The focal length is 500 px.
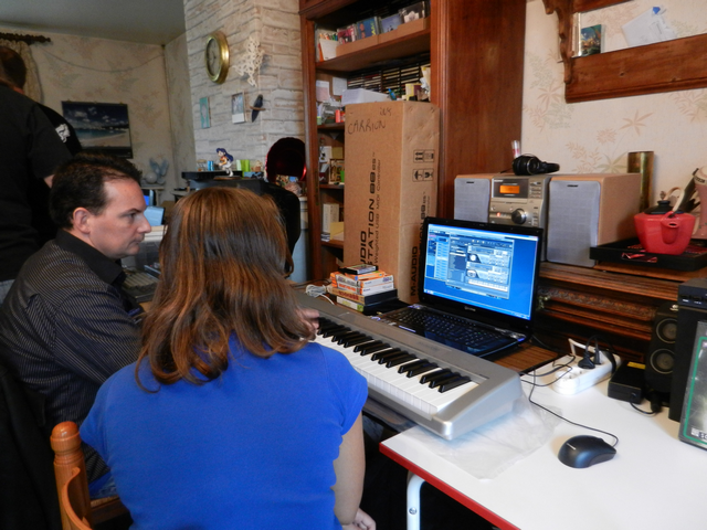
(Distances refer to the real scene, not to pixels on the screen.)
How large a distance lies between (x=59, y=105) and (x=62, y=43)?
0.68 metres

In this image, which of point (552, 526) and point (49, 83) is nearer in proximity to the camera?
point (552, 526)

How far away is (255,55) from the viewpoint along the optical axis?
2.85m

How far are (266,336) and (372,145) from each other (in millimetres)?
1254

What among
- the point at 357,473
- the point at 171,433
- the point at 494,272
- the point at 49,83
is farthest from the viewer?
the point at 49,83

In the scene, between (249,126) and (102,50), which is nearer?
(249,126)

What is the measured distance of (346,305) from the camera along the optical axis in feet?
5.88

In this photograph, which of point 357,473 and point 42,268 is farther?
point 42,268

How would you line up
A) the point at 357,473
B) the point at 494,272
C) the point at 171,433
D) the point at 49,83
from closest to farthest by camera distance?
the point at 171,433
the point at 357,473
the point at 494,272
the point at 49,83

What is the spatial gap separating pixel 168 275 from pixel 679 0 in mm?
1668

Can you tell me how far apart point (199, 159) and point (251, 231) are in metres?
3.42

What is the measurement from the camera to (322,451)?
77 centimetres

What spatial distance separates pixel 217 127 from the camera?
3.57m

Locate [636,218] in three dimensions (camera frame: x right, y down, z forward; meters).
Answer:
(0.75, -0.12, 1.31)

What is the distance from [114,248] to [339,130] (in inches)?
60.4

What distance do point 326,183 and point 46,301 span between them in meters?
1.67

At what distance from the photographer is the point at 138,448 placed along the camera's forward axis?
0.71m

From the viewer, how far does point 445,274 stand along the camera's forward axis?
5.21 ft

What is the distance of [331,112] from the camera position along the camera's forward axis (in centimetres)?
254

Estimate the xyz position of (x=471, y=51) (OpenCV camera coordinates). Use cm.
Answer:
(42, -77, 179)

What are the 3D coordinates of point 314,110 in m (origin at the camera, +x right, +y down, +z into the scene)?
(-0.19, -0.76, 2.46)

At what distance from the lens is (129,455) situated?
722 millimetres

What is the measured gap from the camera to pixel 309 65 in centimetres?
244
